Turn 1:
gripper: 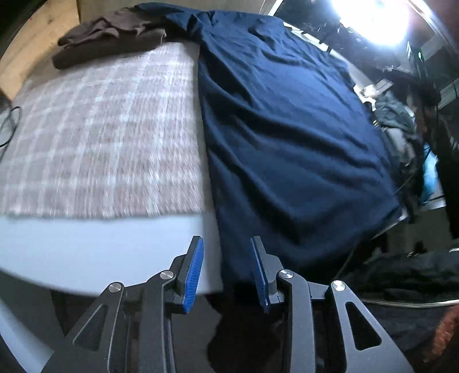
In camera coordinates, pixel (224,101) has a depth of 0.210 metres.
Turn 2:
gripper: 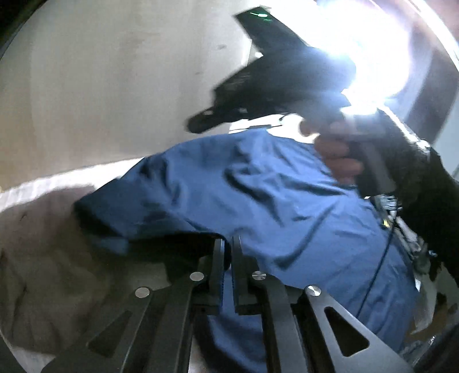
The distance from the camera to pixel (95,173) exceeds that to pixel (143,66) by 0.062 metres.
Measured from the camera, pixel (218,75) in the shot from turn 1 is 0.220 metres away.
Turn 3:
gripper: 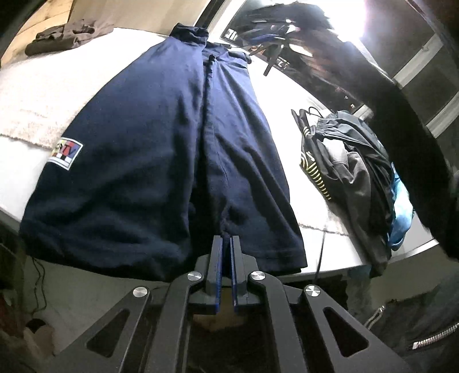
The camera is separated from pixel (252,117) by 0.268 metres.
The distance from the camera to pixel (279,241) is 0.185 metres.
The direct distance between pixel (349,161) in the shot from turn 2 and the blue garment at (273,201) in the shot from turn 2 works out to 0.180 metres.
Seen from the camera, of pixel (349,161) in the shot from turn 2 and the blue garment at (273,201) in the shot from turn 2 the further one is the blue garment at (273,201) in the shot from turn 2.
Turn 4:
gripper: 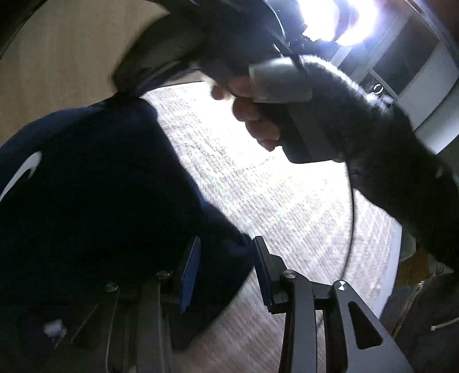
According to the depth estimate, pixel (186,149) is 0.203 metres from the camera.
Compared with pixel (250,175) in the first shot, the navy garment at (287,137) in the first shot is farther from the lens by 0.030 metres.
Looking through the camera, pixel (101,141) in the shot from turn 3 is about 0.140 metres away.
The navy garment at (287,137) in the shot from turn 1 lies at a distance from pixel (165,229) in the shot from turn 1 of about 0.188 metres.
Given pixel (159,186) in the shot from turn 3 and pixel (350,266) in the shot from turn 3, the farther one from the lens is pixel (350,266) in the shot from turn 3.
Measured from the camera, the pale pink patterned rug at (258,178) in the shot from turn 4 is 0.218 metres away.
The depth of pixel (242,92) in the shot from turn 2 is 0.102 metres.
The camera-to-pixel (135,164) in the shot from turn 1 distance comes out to 0.177 metres.
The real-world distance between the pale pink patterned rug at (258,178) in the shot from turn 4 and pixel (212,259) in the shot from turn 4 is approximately 0.117 metres.
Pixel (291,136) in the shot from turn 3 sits 0.344 metres from the camera.
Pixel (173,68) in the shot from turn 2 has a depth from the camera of 0.213 metres.
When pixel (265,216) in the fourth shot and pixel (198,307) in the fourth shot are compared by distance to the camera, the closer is pixel (198,307) in the fourth shot.
